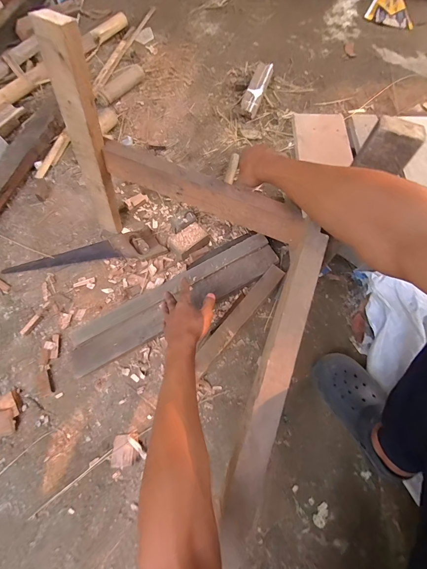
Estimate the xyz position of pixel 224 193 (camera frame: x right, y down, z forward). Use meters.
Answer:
(0.022, -0.183, 0.564)

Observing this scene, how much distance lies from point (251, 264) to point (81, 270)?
0.455 m

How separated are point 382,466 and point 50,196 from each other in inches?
42.27

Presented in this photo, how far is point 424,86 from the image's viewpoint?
1.018 metres

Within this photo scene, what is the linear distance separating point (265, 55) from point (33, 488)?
1.490 m

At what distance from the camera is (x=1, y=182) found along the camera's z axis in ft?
2.601

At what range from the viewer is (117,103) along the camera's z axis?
955mm

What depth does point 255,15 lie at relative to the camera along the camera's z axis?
1.145 metres

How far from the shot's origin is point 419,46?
1112 millimetres

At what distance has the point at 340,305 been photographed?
739 mm

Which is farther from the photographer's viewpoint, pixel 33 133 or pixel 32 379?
pixel 33 133

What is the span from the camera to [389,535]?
1.886 feet

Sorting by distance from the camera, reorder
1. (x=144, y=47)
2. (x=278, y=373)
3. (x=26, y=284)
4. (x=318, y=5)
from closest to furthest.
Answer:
(x=278, y=373), (x=26, y=284), (x=144, y=47), (x=318, y=5)

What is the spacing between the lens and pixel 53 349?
678mm

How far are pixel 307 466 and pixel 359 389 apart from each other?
0.664 ft

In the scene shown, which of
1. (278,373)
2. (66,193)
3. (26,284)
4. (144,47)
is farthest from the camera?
(144,47)

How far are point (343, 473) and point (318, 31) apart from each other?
151.8 cm

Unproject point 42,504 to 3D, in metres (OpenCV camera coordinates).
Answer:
(-0.356, 0.456, 0.583)

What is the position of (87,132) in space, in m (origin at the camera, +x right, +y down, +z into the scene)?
(-0.247, -0.298, 0.551)

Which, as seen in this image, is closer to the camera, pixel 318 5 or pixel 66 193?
pixel 66 193

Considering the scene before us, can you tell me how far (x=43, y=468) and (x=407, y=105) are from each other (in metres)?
1.535

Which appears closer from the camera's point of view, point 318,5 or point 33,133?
point 33,133

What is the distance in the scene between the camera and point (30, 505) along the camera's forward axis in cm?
58.2
